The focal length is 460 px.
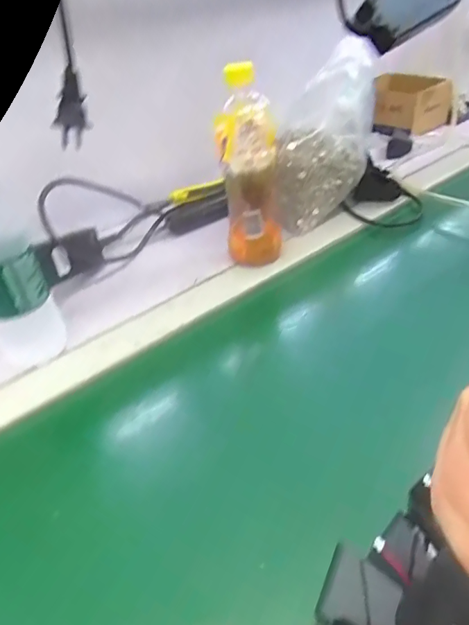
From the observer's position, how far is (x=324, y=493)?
36.12 inches

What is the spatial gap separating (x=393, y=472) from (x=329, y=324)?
32.4 centimetres

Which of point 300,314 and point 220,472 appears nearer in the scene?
point 300,314

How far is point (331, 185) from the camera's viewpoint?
580mm

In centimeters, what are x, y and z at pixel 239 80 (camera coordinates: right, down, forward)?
(0.4, -23.1, 46.0)

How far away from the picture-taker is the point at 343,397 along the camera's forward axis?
86.7 centimetres

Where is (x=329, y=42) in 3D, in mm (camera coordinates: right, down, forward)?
(118, -338, 579)

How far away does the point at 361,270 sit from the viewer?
27.39 inches

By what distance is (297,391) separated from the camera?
2.901 feet

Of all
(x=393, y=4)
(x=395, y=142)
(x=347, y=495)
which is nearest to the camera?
(x=393, y=4)

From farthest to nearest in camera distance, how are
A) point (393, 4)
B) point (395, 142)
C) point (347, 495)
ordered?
point (347, 495) > point (395, 142) > point (393, 4)

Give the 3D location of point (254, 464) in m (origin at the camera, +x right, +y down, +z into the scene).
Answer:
(0.042, 0.311, 0.944)

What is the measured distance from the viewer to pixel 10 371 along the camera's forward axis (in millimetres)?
470

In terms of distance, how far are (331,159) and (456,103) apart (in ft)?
1.434

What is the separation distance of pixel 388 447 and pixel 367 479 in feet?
0.257

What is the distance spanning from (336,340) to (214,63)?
551 mm

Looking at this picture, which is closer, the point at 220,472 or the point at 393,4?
the point at 393,4

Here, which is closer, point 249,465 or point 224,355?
point 224,355

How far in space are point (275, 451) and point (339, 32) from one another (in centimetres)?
73.1

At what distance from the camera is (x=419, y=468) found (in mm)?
862

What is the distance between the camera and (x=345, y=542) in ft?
2.938

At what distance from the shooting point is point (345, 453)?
0.895 meters

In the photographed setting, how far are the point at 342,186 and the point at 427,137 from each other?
31.7 cm
